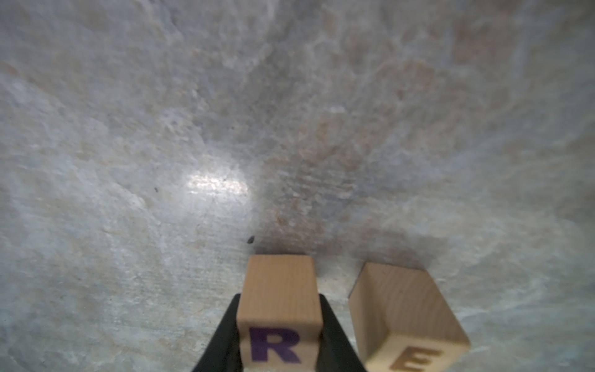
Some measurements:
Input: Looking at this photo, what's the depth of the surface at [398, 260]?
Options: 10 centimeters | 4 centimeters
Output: 10 centimeters
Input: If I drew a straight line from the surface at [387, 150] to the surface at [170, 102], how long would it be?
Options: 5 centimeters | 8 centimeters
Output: 8 centimeters
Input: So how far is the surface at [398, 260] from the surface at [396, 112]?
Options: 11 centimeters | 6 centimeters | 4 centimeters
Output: 6 centimeters
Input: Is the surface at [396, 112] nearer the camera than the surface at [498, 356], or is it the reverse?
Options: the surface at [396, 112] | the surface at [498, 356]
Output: the surface at [396, 112]
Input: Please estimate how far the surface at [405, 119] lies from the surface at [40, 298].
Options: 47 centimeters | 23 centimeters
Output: 23 centimeters
